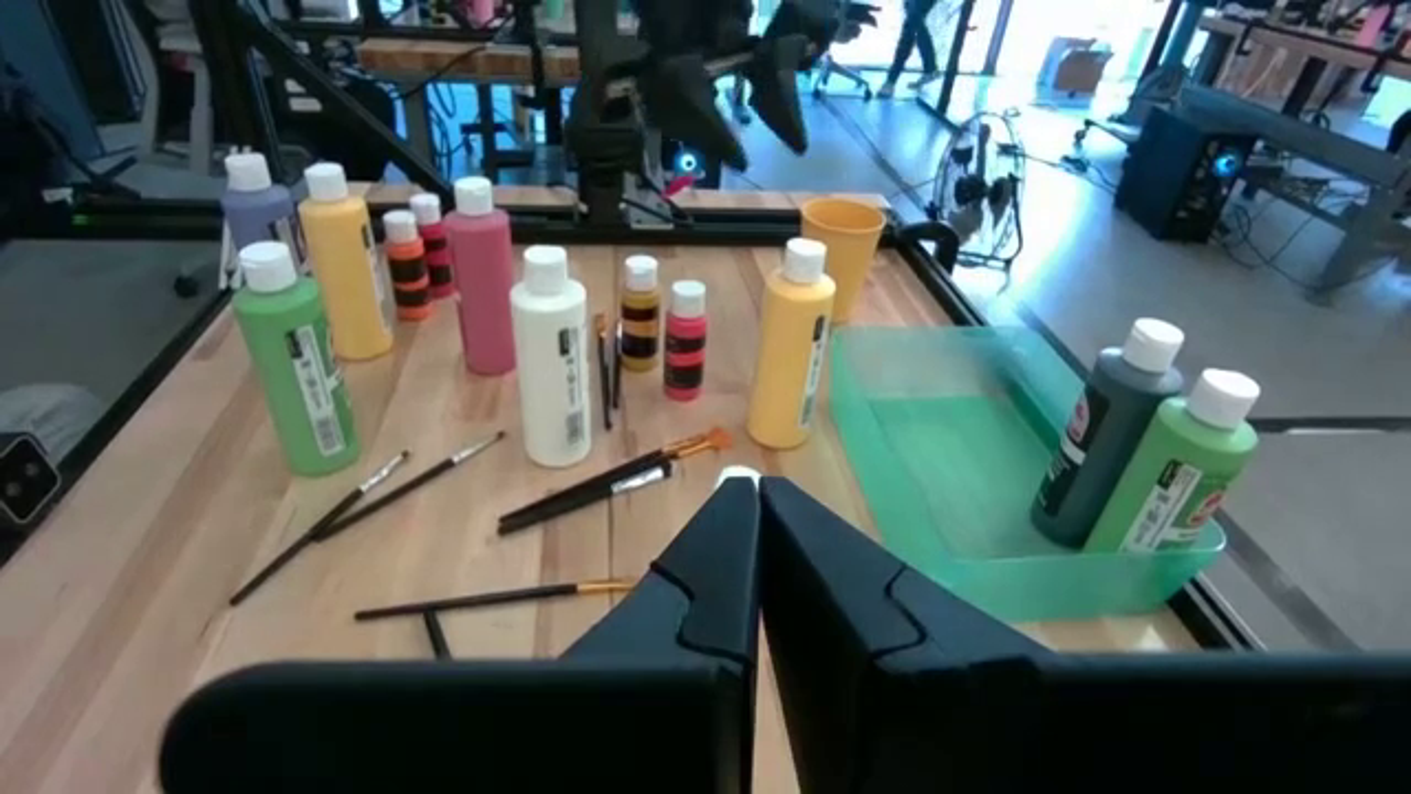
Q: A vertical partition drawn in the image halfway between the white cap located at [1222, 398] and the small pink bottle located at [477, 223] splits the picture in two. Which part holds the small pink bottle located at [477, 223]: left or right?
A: left
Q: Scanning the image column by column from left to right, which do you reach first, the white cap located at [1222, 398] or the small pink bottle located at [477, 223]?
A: the small pink bottle
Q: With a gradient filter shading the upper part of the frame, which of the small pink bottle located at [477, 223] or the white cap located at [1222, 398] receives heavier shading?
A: the small pink bottle
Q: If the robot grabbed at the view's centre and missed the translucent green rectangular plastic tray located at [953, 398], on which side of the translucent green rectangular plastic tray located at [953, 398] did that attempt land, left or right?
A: left
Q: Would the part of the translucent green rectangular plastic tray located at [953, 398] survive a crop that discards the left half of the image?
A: yes
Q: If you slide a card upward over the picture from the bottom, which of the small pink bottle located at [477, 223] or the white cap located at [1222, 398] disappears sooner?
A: the white cap
